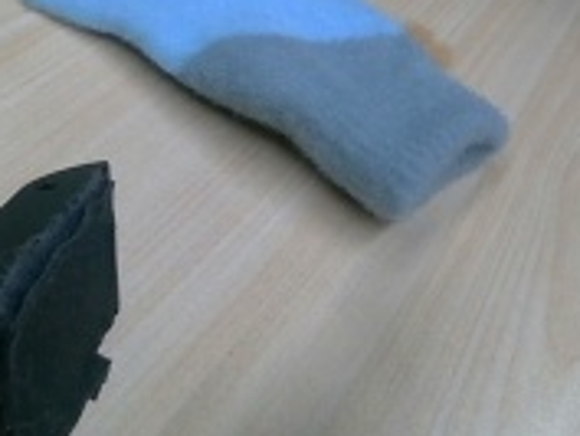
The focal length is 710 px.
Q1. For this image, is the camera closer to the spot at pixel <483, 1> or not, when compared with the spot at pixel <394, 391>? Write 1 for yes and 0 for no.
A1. 0

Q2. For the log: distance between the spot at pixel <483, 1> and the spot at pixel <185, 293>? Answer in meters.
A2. Close to 0.161 metres.

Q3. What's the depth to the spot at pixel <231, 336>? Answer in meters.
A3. Its depth is about 0.147 metres.

